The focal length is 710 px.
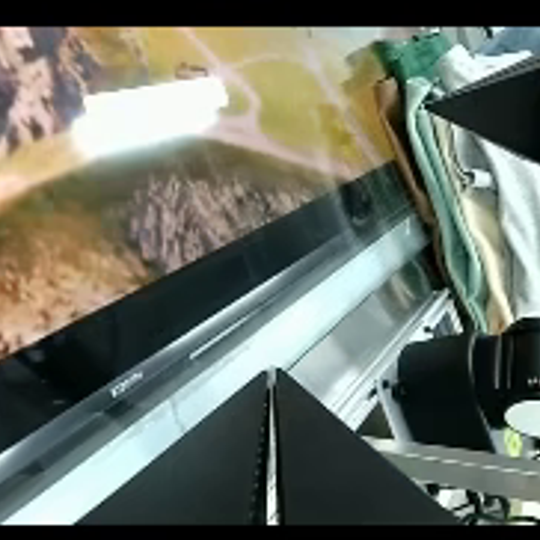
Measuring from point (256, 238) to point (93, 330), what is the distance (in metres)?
0.200

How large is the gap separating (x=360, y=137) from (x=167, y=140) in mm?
329

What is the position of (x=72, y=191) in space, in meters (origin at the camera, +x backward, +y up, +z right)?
(-0.442, 0.049, -0.122)

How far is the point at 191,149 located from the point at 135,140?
6.1cm

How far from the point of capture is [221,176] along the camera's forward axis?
575 mm

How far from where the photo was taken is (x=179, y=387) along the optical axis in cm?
45.6

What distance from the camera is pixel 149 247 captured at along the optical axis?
0.488 metres

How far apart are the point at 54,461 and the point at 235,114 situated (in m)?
0.343

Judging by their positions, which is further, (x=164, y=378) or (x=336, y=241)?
(x=336, y=241)

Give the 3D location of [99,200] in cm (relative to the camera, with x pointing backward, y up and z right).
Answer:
(-45.9, 4.5, -11.0)

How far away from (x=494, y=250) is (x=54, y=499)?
616mm

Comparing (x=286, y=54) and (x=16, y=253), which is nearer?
(x=16, y=253)

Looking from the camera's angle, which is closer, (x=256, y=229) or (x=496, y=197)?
(x=256, y=229)

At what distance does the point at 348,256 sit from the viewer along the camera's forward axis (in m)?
0.687

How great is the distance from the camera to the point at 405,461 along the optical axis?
0.453m

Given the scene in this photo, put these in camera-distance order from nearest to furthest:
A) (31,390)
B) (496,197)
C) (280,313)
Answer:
1. (31,390)
2. (280,313)
3. (496,197)

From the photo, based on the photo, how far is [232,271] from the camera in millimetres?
556

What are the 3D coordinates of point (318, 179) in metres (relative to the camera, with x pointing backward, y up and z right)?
(-0.705, 0.089, 0.048)

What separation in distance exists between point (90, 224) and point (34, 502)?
174mm

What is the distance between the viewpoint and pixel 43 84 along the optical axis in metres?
0.442

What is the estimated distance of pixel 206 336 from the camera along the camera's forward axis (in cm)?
50.2

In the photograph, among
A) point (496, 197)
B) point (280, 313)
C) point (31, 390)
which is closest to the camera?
point (31, 390)

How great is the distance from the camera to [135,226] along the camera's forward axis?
480mm
